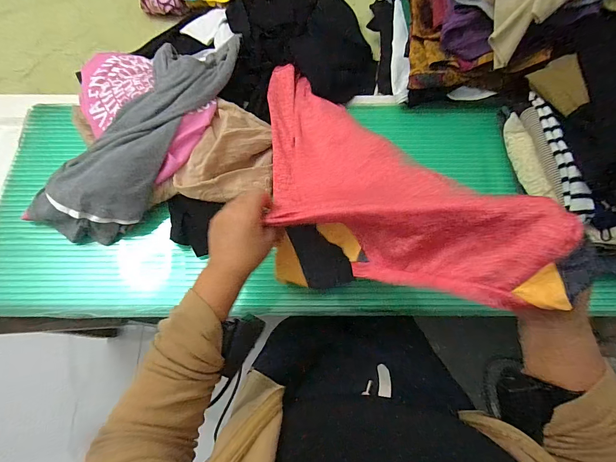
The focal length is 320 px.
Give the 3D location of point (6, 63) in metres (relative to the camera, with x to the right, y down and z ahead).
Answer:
(-0.698, -0.388, 0.746)

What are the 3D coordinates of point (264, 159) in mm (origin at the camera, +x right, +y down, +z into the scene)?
(-77, -127, 574)

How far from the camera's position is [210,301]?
359mm

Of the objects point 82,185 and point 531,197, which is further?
point 82,185

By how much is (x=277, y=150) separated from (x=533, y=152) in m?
0.429

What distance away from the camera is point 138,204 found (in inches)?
20.96

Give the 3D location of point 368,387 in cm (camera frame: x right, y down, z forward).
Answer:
(7.7, 20.0, 41.3)

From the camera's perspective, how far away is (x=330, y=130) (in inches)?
21.18

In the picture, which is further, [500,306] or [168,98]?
[168,98]

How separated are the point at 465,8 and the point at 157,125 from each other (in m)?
0.527

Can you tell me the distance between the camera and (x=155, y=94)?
54.6 centimetres

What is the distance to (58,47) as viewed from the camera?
0.770 m

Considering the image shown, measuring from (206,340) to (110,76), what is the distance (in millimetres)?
528

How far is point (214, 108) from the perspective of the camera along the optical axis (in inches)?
22.33

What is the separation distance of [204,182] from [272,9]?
44.0cm

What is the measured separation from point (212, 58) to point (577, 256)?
0.653 m

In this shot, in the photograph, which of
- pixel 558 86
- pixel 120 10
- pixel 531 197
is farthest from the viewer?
pixel 120 10

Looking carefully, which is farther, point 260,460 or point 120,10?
point 120,10

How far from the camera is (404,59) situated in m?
0.605

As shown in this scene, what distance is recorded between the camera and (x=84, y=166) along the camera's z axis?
20.07 inches

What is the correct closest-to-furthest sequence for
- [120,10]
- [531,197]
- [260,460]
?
[260,460] → [531,197] → [120,10]

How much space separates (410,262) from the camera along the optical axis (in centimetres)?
35.5

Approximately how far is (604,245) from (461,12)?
421 mm
